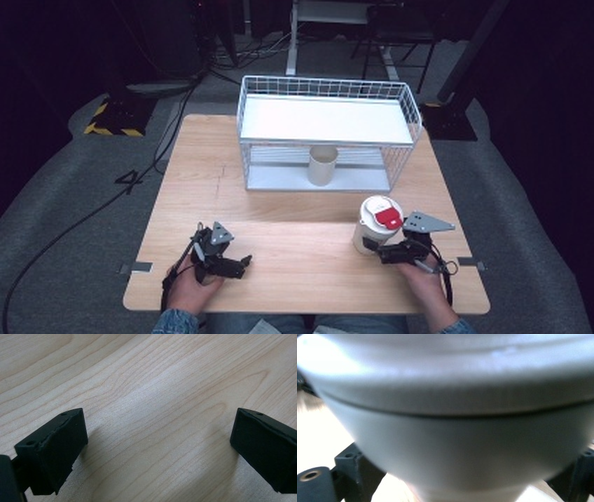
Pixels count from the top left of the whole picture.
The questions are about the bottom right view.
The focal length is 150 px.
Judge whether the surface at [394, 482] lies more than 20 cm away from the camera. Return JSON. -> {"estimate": false}
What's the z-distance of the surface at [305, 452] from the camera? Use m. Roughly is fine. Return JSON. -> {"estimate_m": 0.19}
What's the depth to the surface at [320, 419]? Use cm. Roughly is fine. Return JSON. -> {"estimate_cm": 24}
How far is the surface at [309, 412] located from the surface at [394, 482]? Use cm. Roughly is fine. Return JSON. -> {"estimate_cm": 22}
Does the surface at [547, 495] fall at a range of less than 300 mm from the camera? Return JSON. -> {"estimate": true}
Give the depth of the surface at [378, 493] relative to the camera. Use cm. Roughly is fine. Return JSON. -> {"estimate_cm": 15}
